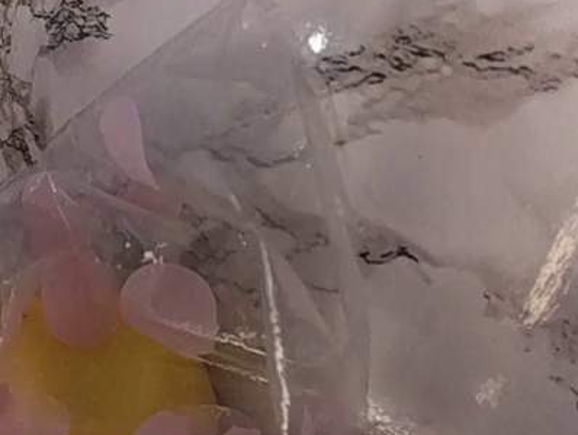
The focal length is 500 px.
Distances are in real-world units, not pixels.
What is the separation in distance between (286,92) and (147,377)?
0.274 ft

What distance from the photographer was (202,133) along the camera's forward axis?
147mm

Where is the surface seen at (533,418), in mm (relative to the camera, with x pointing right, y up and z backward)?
(53, -44, -94)

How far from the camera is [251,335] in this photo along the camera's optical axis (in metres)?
0.129

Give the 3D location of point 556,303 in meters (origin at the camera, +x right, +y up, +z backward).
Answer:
(0.055, -0.018, -0.092)

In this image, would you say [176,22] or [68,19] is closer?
[176,22]

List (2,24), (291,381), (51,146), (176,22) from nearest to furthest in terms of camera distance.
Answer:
(291,381), (176,22), (51,146), (2,24)

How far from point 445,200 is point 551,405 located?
0.051 m

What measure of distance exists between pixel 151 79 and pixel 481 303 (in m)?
0.128

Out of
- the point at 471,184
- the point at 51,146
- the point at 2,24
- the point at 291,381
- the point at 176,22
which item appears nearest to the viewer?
the point at 471,184

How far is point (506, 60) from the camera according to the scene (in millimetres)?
96

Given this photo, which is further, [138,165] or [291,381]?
[138,165]

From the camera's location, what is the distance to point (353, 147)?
0.120 meters

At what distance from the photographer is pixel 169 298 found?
137 millimetres

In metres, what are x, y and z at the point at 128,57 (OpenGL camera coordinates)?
(-0.061, 0.061, -0.177)

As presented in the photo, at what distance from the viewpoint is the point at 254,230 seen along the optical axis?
0.135 m

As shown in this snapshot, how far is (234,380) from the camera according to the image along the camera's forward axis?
0.413 ft

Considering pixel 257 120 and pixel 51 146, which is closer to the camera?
pixel 257 120

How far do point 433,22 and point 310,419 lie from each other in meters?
0.100

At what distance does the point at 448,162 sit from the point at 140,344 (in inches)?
3.59

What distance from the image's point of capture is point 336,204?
0.123m

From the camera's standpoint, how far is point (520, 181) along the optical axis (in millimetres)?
96

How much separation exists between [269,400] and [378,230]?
0.051 metres
